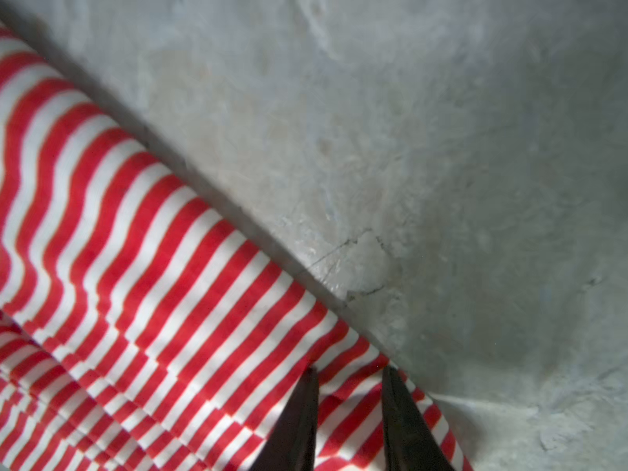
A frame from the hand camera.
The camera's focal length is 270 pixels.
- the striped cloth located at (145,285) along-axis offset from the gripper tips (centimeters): 0.8
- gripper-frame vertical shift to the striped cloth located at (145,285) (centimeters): up by 3.5
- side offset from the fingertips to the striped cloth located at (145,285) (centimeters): left by 6.5
